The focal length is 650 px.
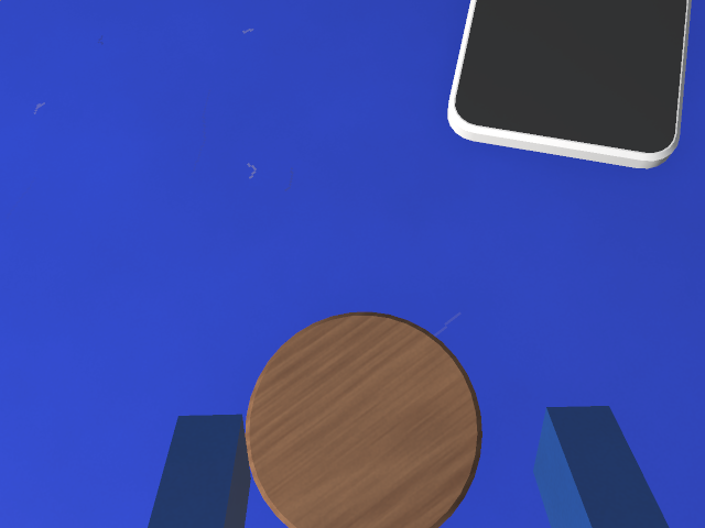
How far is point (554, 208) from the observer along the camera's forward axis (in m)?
0.206

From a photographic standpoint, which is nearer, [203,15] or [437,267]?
[437,267]

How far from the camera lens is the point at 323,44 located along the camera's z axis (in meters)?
0.233

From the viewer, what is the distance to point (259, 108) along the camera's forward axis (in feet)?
0.742

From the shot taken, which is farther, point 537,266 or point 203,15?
point 203,15

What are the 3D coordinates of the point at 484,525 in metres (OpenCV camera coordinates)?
(0.036, 0.071, 0.177)

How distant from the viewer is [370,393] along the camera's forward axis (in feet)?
0.501

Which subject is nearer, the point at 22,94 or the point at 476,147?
the point at 476,147

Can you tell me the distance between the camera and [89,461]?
0.624ft

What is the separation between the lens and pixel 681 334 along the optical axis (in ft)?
0.623

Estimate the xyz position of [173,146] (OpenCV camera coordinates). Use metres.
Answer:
(-0.061, -0.040, 0.224)

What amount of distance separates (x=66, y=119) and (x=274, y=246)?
0.299 feet

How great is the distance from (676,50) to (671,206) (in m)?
0.053

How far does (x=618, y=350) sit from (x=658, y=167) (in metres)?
0.062

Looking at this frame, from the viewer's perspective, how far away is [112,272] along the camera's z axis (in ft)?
0.688

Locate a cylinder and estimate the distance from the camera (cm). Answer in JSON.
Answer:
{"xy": [364, 426], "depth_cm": 15.0}

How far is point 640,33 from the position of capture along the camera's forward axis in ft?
0.706

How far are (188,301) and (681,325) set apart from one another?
0.148 meters
